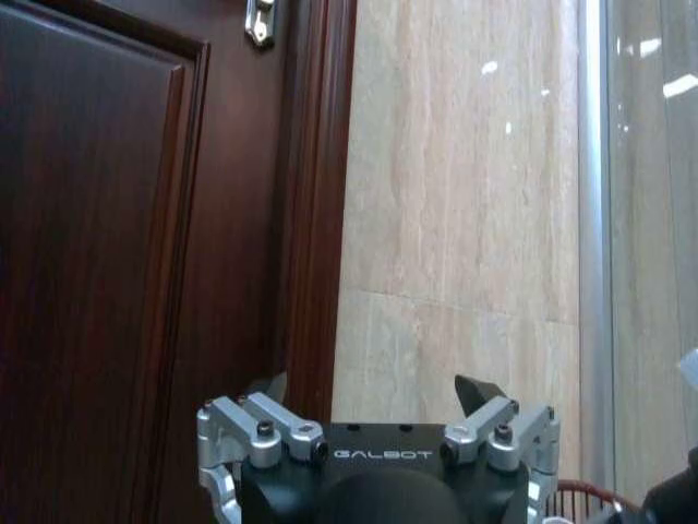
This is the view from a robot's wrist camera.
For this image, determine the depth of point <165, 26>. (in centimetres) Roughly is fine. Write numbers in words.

forty-nine centimetres

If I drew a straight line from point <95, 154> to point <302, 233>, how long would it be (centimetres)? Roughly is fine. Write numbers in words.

twenty-eight centimetres

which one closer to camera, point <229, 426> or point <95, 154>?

point <229, 426>

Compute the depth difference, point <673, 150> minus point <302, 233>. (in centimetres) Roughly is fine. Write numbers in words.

thirteen centimetres

